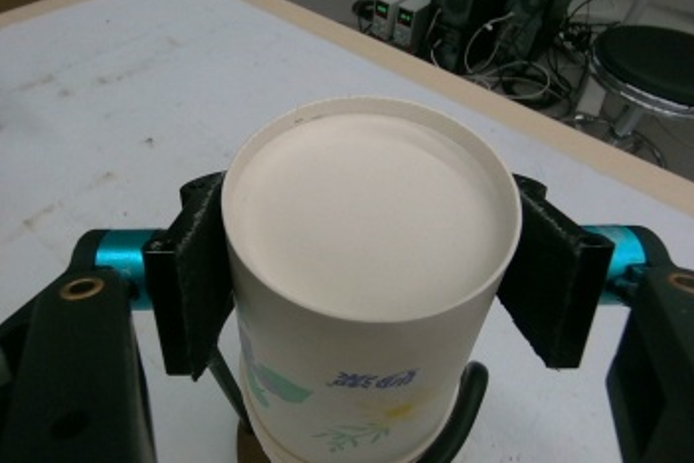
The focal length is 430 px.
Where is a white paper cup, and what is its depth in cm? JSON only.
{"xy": [372, 220], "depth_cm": 8.4}
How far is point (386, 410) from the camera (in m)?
0.09
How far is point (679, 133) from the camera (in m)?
1.49
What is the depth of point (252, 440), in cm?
22.5
